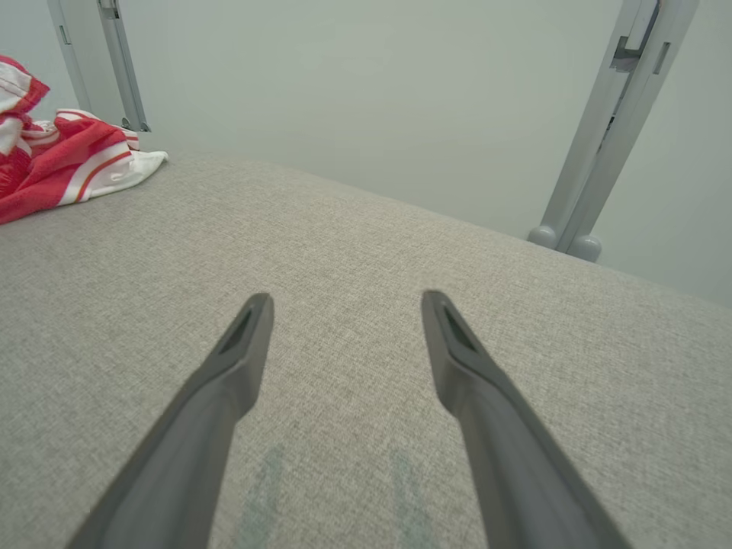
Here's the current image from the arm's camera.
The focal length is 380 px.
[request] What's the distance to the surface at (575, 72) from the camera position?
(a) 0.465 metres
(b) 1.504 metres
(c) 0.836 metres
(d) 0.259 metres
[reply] a
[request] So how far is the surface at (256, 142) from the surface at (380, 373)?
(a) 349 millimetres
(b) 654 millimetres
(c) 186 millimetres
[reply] b
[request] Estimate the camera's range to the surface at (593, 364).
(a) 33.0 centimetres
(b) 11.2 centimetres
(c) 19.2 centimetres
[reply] c
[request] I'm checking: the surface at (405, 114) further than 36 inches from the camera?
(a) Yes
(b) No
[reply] b
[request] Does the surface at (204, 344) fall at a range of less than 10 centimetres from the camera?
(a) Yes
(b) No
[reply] b
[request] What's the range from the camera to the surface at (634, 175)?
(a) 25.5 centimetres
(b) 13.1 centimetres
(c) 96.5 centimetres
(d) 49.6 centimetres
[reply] d
